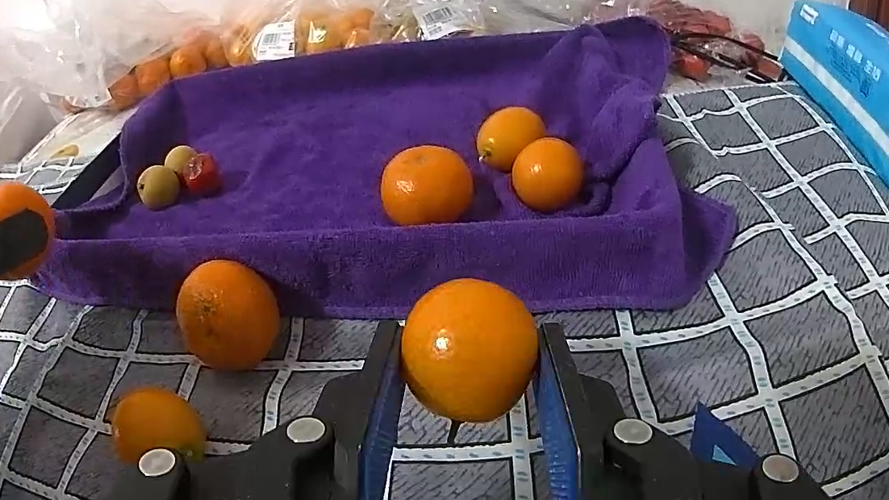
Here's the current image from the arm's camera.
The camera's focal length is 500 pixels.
What's the distance between the checked bedspread seen at x=864, y=308 and the smooth orange seen at x=470, y=348?
A: 0.286m
B: 0.166m
-> B
0.05m wide hole, the smooth orange seen at x=470, y=348 pass or not
A: No
B: Yes
-> B
which of the smooth orange seen at x=470, y=348 and the checked bedspread seen at x=864, y=308 does the camera see from farther away
A: the smooth orange
B: the checked bedspread
-> B
